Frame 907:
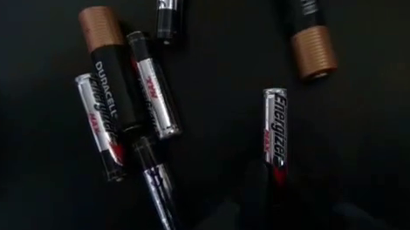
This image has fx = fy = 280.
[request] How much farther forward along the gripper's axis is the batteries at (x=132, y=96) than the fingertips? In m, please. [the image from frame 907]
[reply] Around 0.009 m.
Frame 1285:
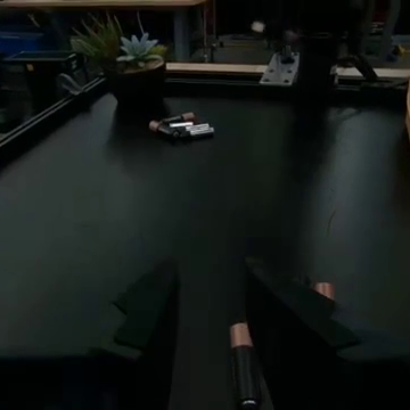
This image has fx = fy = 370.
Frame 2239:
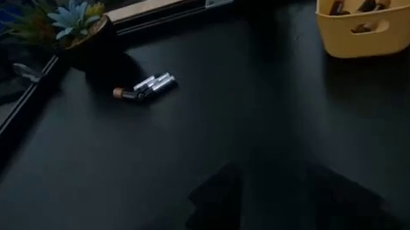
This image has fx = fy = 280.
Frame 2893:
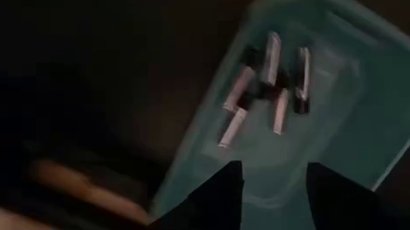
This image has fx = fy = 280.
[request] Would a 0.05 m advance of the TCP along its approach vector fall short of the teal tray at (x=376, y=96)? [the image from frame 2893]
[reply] Yes.
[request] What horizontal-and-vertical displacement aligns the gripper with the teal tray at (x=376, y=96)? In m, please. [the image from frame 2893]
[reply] 0.074 m right; 0.010 m up.
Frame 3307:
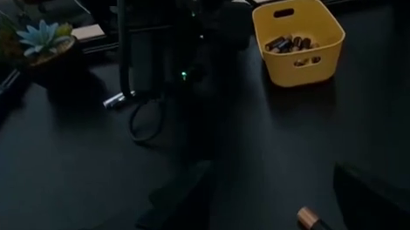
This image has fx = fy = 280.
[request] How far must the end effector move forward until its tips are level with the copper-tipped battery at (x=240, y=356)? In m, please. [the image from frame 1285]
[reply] Around 0.081 m.
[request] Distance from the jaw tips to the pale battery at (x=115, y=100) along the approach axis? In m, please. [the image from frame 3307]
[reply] Around 0.297 m.
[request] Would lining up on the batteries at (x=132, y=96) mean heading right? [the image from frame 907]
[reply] No.
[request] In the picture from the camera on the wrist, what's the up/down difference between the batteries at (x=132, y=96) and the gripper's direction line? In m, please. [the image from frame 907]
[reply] 0.028 m up.
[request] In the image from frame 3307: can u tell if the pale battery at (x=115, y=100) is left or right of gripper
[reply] Left.
